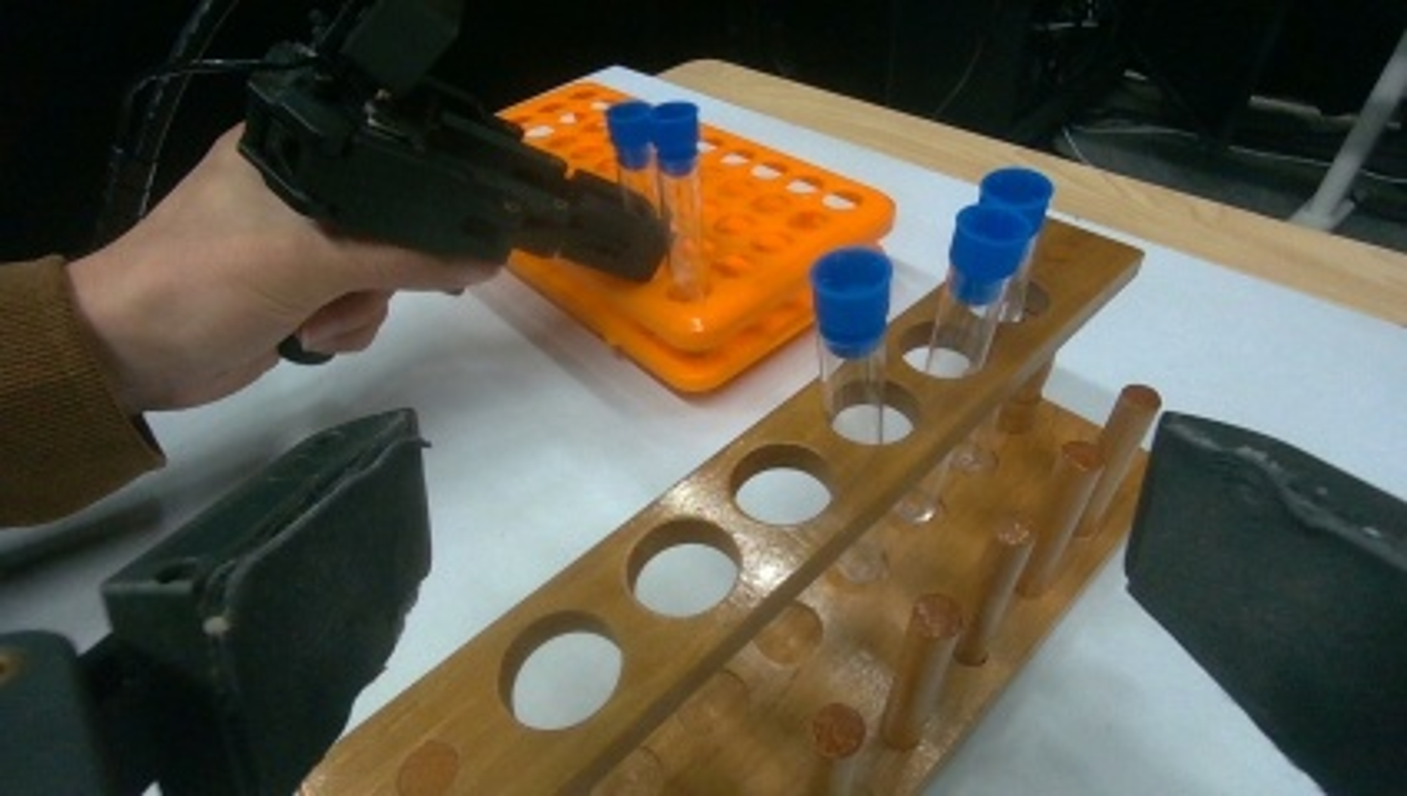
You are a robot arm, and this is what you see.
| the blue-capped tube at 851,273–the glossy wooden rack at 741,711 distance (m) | 0.12 |
